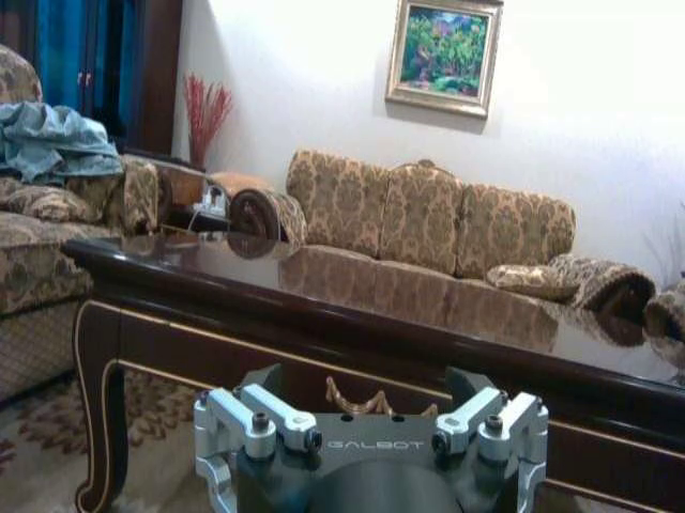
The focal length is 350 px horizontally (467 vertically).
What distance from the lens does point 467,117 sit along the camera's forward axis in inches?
104.30

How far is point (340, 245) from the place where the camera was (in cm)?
242.6

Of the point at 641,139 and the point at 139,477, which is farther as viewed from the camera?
the point at 641,139

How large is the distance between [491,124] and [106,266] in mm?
2596

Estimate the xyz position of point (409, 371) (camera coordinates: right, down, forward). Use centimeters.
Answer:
(13.5, 17.9, 72.9)

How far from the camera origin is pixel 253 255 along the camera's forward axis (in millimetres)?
1071

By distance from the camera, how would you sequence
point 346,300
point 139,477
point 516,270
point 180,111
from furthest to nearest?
point 180,111, point 516,270, point 139,477, point 346,300

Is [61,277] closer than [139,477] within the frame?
No

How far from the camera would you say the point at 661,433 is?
0.667 metres

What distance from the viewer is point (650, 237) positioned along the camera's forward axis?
2.525 m

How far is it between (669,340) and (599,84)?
201.4 cm

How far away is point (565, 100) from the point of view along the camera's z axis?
255.2 cm

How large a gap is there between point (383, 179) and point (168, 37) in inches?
75.66

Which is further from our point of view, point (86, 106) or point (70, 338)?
point (86, 106)

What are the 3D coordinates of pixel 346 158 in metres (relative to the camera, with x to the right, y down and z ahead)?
(0.008, -0.545, 2.543)

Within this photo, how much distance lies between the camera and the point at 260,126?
2.862 m

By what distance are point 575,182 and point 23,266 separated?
3126 mm

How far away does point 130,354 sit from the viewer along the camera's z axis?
82.9 cm

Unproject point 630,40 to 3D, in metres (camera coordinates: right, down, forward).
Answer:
(2.056, -1.172, 2.478)

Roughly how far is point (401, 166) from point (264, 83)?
49.08 inches

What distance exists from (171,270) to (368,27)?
2457 mm

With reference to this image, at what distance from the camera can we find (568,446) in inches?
27.33

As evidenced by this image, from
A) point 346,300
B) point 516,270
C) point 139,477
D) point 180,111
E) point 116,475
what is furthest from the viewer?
point 180,111
